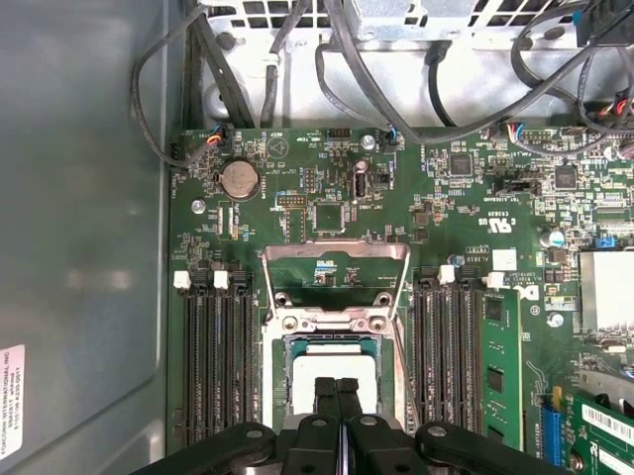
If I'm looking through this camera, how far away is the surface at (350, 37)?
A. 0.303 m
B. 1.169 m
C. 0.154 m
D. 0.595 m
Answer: C.
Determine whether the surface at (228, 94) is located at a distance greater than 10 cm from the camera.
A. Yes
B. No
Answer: A.
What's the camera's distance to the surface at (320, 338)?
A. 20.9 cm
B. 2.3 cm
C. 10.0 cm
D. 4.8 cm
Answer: A.
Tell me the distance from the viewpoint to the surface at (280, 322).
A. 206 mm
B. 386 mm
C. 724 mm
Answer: A.
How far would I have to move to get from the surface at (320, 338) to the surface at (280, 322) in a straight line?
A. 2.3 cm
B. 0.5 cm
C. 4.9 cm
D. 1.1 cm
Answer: A.
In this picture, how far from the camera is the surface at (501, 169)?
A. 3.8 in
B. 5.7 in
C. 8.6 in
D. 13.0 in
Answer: C.
